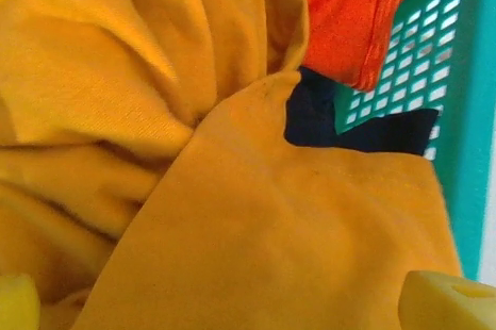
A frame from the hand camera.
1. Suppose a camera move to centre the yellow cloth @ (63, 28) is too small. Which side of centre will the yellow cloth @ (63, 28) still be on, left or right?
left
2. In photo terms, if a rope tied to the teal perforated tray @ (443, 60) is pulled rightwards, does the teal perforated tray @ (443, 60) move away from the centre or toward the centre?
away from the centre
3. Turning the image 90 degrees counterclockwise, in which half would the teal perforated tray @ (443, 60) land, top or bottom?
top
